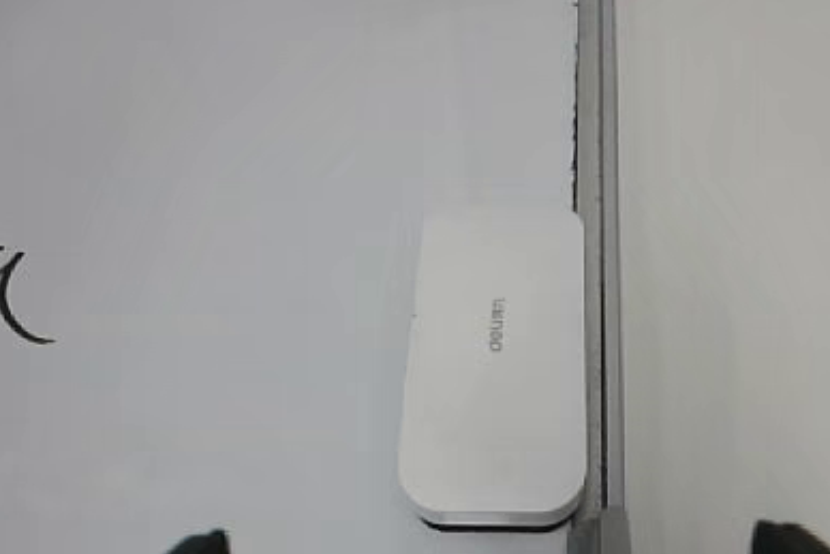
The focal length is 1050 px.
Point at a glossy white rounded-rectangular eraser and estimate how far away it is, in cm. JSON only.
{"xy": [495, 407], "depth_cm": 38.6}
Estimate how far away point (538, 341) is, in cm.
40.2
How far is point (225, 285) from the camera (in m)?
0.427
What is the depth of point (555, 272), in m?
0.420
